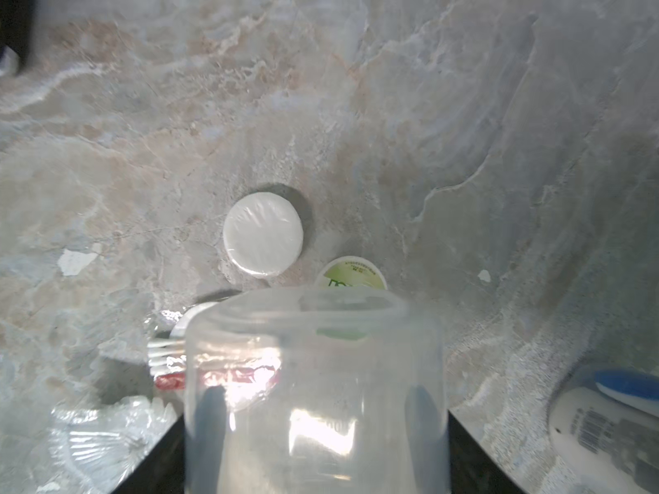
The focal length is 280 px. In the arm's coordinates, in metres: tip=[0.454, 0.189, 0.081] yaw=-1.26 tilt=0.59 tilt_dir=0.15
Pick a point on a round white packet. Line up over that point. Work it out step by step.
Round white packet: at (262, 235)
Where the gripper would land: (300, 347)
Error right in the image ≈ -0.025 m
Error up in the image ≈ 0.064 m
Image right, in the arm's axes = (cos(yaw), sin(yaw)) = (cos(-1.26), sin(-1.26)) = (0.306, -0.952)
Image up, in the arm's axes = (-sin(yaw), cos(yaw)) = (0.952, 0.306)
Move = error right × image right + error up × image up = -0.025 × (0.306, -0.952) + 0.064 × (0.952, 0.306) = (0.053, 0.043) m
Goal = tip + move = (0.454, 0.189) + (0.053, 0.043) = (0.507, 0.232) m
Distance to move = √(0.053² + 0.043²) = 0.068 m
Lined up before the move (within 0.02 m)? 0.068 ≥ 0.02, so no
